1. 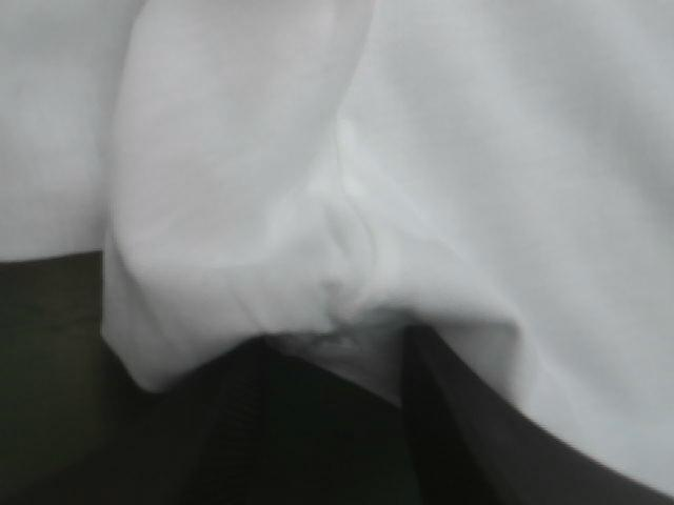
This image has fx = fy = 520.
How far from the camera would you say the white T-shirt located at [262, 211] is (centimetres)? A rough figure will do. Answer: 11 centimetres
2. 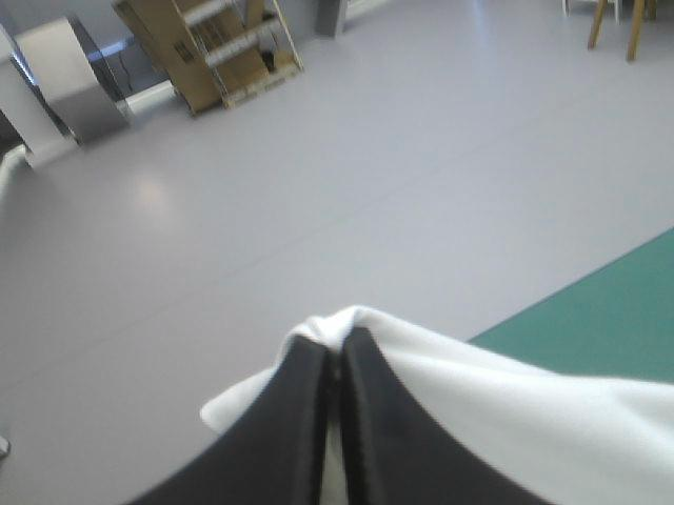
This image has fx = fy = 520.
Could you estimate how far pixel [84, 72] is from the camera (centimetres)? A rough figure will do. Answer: 430 centimetres
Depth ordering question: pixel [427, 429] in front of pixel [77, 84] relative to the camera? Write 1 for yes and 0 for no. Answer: 1
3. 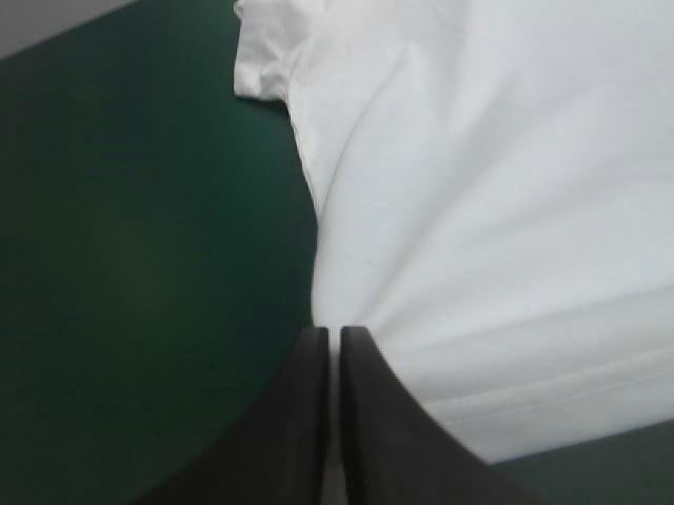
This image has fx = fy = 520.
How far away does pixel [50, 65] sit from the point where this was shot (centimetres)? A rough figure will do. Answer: 53 centimetres
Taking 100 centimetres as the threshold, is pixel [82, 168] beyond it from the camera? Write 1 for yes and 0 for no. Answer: 0
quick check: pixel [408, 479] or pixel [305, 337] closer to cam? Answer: pixel [408, 479]
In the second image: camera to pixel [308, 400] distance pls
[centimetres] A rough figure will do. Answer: 8 centimetres
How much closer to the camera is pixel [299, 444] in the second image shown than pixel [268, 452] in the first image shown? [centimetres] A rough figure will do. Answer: 5 centimetres
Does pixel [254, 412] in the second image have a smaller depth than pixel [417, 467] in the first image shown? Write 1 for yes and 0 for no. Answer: 1
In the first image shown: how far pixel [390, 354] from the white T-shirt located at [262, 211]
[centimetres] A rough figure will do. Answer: 4 centimetres
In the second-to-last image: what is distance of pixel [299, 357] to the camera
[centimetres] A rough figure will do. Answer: 10 centimetres
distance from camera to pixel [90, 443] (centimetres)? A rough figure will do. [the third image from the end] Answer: 11 centimetres
